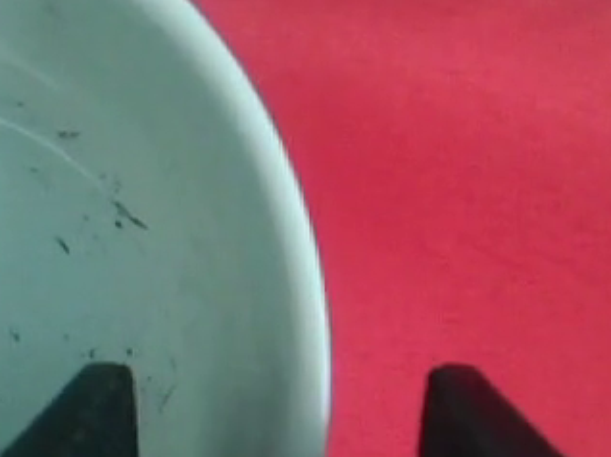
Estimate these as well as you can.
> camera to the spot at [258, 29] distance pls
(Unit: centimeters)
15.6
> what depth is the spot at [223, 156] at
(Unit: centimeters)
11.4
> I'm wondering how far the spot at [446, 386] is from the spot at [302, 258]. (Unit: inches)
0.9
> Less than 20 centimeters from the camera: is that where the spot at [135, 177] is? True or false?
True
